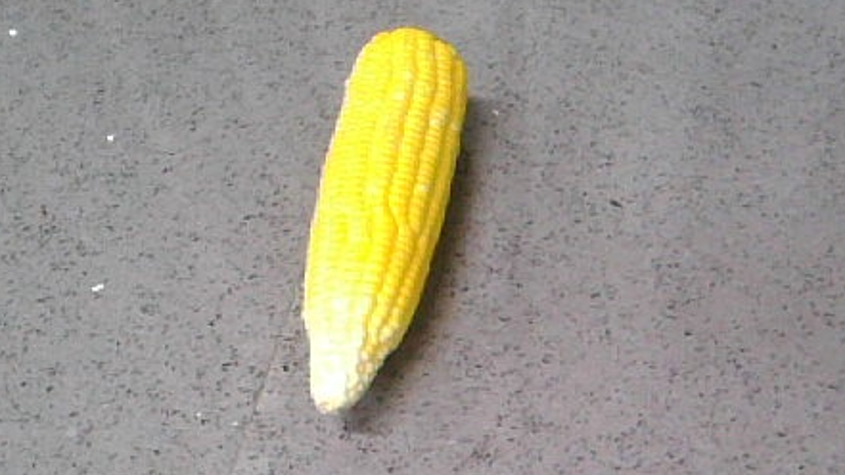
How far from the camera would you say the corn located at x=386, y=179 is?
Depth: 349mm.

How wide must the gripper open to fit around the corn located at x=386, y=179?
Approximately 45mm.

